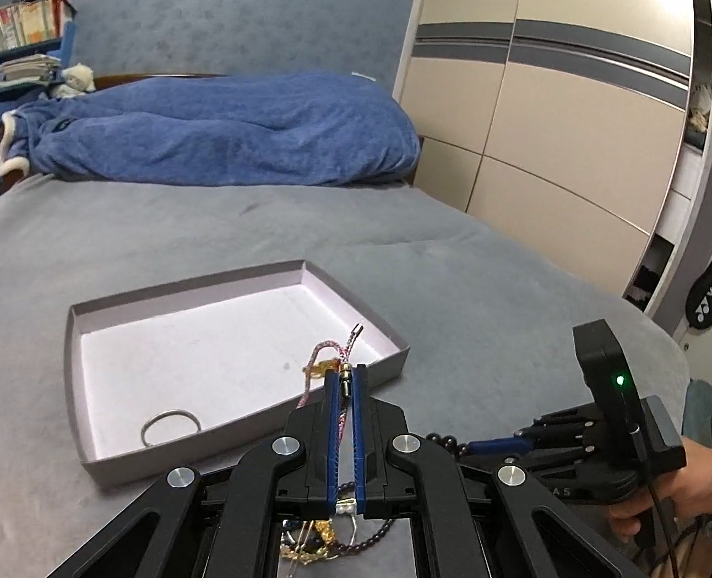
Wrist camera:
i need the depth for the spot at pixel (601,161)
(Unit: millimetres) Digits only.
993
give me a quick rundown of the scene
It's a bedroom, with a bed in a grey cover and a bundled blue blanket at the far end. A shallow tray and some jewellery are on the bed, with one gripper in front and a second one held by a hand on the right. There's a cream wardrobe with dark stripes behind, and books on a shelf at the far left.
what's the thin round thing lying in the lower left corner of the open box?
It's a thin silver-coloured ring or bangle.
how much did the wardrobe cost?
Can't tell the price of the wardrobe from a photo.
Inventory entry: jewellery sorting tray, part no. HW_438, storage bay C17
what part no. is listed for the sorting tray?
HW_438
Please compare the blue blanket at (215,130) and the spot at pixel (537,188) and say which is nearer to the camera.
blue blanket at (215,130)
